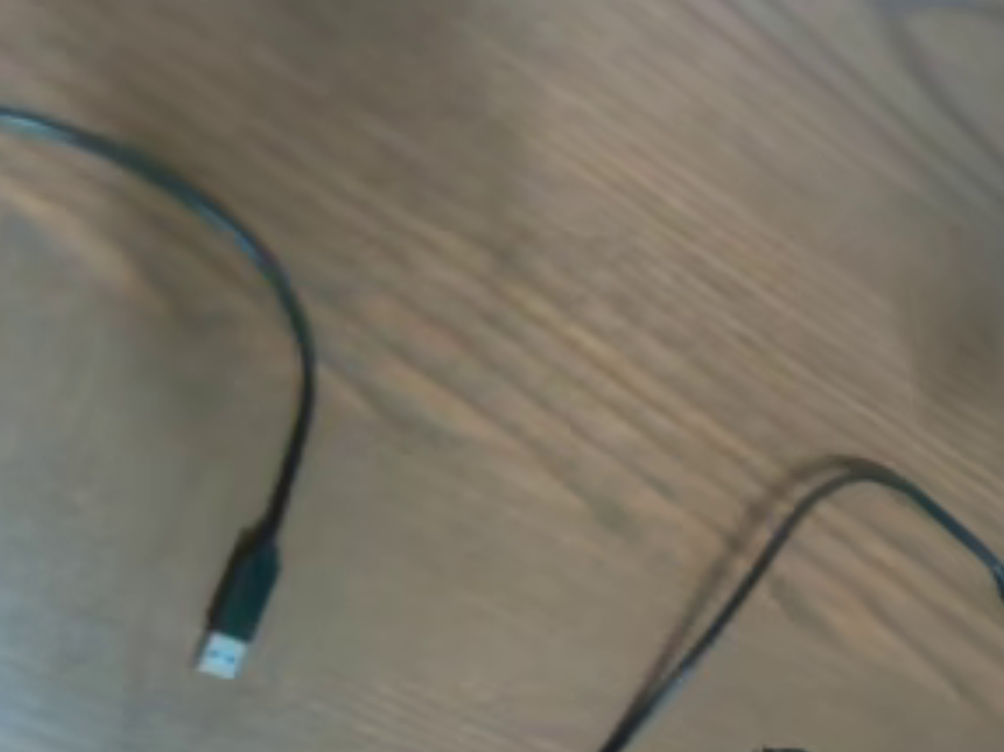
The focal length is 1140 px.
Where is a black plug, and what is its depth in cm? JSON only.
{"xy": [250, 575], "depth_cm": 35.9}
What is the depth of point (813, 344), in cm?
43.6
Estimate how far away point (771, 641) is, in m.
0.422
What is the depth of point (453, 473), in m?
0.387
